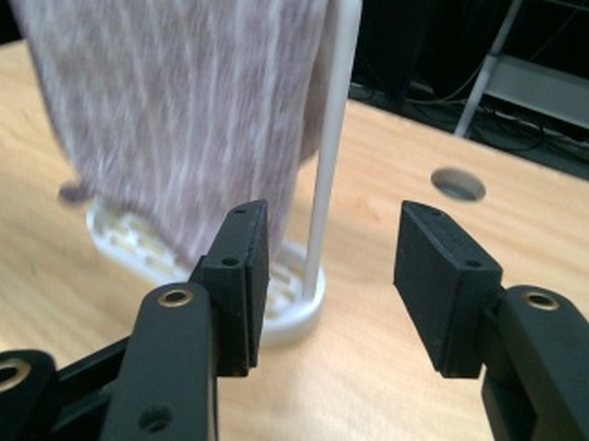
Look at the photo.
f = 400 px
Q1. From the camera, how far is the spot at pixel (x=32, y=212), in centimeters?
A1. Looks like 29.5 cm.

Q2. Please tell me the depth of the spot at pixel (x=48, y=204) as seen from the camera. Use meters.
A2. Roughly 0.301 m.

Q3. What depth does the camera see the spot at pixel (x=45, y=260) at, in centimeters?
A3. About 26.4 cm.

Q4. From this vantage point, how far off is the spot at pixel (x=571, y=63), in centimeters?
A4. I'd say 155.2 cm.

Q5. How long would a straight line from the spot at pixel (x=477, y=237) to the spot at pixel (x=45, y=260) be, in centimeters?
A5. Around 31.4 cm.

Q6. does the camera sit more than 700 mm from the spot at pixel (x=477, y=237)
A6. nope

